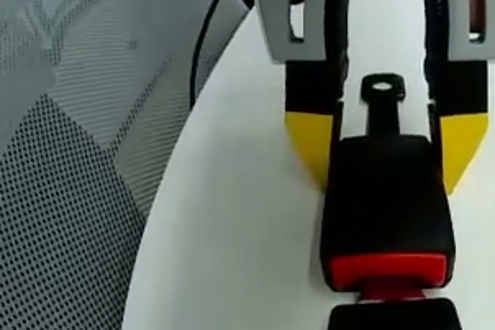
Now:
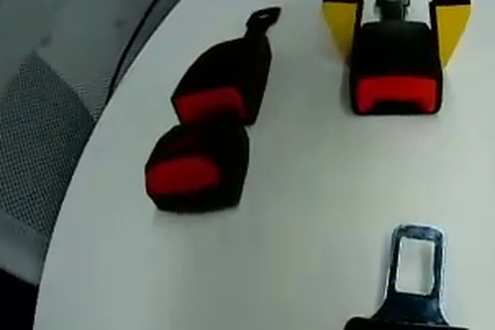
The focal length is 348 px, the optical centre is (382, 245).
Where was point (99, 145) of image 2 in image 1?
[142, 260]
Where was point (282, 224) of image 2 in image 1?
out of view
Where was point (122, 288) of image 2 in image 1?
out of view
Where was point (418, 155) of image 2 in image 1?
out of view
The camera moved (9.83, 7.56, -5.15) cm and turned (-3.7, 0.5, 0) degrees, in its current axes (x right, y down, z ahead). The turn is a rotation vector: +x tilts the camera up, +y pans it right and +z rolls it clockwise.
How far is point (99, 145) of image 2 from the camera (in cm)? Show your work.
In image 1: (142, 260)
Lens distortion: too large to triangulate
Depth by eye ≈ 19.4 cm
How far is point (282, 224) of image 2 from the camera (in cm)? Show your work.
In image 1: out of view, so can't triangulate
Depth by eye ≈ 16.2 cm
